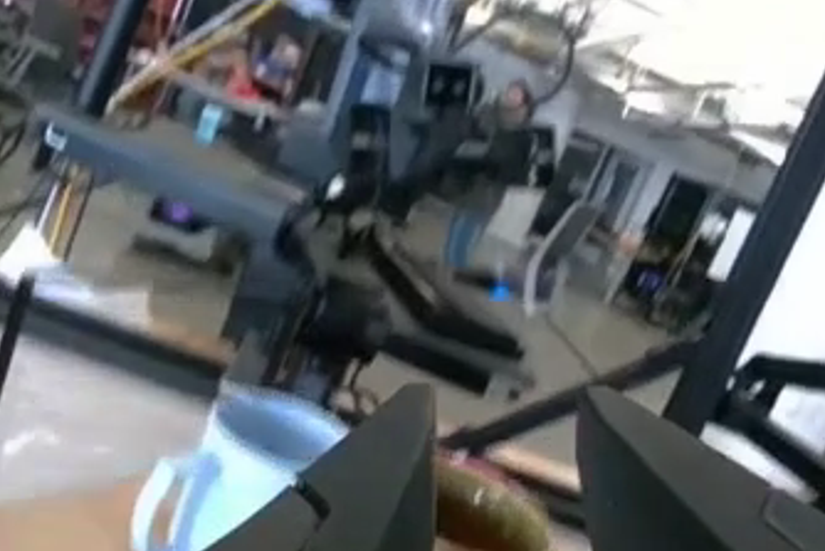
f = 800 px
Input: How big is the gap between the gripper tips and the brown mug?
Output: 321 millimeters in a straight line.
